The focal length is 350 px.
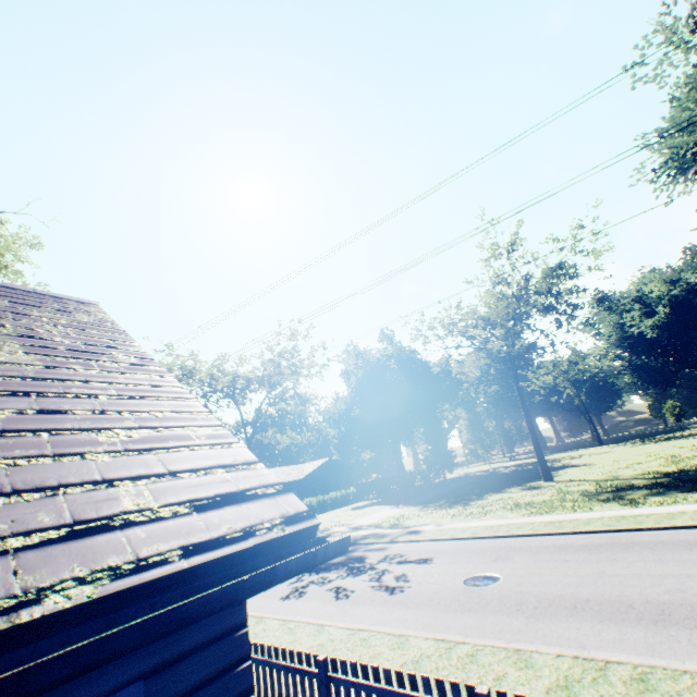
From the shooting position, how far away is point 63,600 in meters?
1.43

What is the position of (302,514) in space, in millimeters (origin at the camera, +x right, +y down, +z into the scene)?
(-338, 1213, 2545)

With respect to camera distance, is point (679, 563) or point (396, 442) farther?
point (396, 442)

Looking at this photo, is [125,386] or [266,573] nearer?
[266,573]

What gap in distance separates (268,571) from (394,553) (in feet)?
53.8

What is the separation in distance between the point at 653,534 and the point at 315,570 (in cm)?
1304

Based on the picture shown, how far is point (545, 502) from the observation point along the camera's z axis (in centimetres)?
2009

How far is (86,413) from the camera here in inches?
114

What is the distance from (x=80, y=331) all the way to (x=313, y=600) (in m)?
11.6

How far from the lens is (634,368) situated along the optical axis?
6450cm

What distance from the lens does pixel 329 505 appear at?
4575 centimetres

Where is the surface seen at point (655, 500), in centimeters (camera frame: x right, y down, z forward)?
(1403, 695, 1595)

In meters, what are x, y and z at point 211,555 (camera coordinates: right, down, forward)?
(-0.75, 1.14, 1.91)

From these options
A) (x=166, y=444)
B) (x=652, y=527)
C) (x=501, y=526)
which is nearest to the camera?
(x=166, y=444)

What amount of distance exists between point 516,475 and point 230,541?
148ft

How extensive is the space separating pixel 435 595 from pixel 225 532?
10668mm

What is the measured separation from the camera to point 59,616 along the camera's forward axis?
1.41 m

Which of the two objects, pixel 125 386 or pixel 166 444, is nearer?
pixel 166 444

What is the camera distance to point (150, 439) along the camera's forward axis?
112 inches

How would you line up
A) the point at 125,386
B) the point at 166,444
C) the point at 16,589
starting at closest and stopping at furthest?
the point at 16,589 < the point at 166,444 < the point at 125,386

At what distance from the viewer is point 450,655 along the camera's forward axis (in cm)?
683

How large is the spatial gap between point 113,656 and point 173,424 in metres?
2.04

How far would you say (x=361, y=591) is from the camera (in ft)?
38.6
